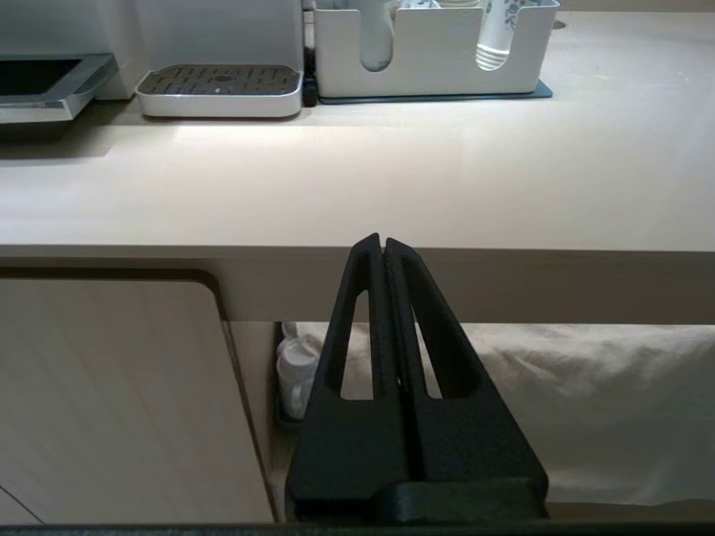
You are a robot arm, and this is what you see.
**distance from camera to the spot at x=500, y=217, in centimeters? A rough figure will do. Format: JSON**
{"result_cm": 43}

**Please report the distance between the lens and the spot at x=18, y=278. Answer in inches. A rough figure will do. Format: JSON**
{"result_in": 16}

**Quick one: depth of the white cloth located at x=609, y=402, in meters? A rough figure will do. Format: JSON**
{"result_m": 0.72}

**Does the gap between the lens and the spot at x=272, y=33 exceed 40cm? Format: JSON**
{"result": true}

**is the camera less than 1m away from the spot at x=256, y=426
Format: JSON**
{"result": true}

